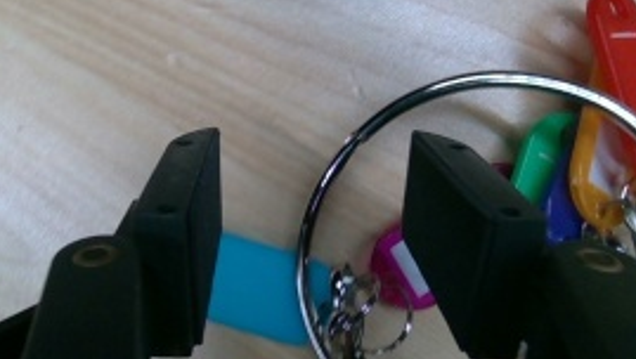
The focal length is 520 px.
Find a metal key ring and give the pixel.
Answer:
(481,79)

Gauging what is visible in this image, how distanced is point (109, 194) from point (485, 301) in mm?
90

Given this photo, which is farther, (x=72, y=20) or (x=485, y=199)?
(x=72, y=20)

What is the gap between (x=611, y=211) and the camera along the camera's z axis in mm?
119

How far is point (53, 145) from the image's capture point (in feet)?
0.401

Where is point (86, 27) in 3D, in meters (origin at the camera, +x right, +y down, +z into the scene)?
(-0.058, -0.038, 0.122)

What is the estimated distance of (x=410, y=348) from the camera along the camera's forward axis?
0.441ft

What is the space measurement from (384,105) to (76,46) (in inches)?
3.10

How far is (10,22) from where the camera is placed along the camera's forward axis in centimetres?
12.0

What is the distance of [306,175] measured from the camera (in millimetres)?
130

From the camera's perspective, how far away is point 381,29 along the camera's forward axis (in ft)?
0.429

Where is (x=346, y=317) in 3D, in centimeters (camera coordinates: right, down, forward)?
(0.6, 3.2, 12.1)

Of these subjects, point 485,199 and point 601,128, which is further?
point 601,128

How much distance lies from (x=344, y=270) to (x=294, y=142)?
0.033m

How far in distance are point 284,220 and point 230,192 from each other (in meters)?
0.015

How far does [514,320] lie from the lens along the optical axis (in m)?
0.078

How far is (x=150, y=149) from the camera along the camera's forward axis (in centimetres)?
12.5
